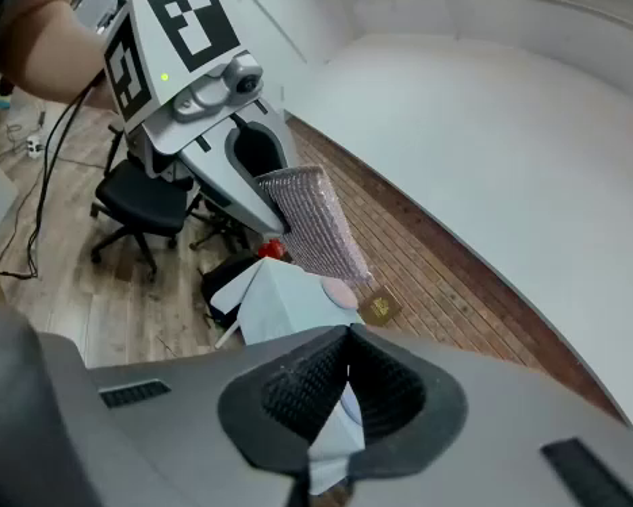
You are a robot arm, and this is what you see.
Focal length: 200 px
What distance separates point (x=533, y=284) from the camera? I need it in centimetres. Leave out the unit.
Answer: 57.4
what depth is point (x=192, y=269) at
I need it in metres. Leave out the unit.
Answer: 1.468
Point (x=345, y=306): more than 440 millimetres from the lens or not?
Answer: yes
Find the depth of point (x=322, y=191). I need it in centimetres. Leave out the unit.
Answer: 13.2
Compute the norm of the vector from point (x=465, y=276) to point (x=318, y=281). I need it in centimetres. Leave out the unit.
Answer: 76.6
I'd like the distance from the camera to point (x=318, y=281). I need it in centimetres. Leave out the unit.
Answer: 109.7
